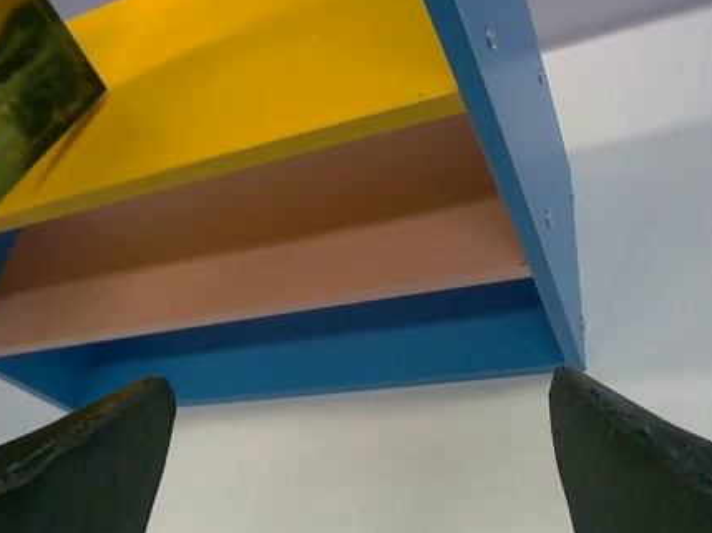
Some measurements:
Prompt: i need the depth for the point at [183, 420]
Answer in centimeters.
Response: The depth is 60.0 centimeters.

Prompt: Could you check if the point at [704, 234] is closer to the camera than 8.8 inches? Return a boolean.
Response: false

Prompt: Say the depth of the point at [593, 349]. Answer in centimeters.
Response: Approximately 47.3 centimeters.

